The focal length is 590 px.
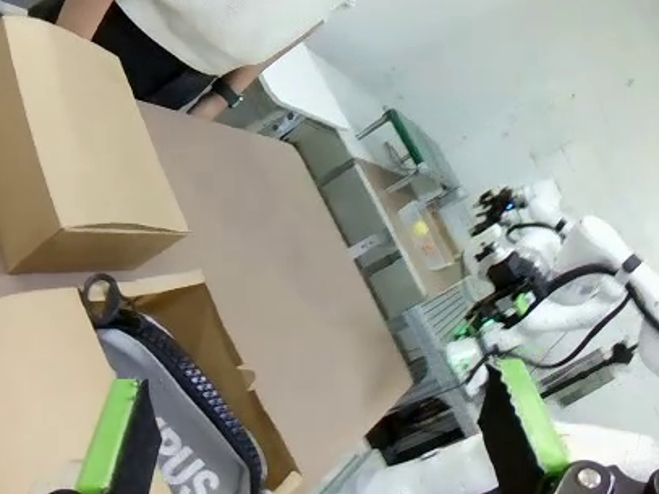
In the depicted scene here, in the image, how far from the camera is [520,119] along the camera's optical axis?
335.5 cm

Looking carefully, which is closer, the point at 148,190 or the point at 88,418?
the point at 88,418

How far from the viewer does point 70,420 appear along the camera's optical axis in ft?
1.218

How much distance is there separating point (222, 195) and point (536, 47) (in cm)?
303.9

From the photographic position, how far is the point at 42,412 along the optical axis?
0.356 m

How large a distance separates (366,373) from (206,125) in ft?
1.744

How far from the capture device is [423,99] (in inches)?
142.89

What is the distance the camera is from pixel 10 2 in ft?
6.158

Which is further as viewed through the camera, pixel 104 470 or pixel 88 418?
pixel 88 418

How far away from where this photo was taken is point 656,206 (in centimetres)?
298.8

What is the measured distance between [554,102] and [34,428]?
3450 mm

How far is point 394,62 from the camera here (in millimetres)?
3594

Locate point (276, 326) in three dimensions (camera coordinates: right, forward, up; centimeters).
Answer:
(-7.8, 86.2, -11.8)

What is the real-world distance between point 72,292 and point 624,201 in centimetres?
326.6

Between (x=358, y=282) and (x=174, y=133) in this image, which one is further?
(x=358, y=282)

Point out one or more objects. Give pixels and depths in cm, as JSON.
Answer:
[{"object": "pouch", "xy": [187, 433], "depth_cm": 48.2}]

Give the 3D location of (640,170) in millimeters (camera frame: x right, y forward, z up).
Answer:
(1793, 3040, 424)

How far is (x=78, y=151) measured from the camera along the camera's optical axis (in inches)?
19.68
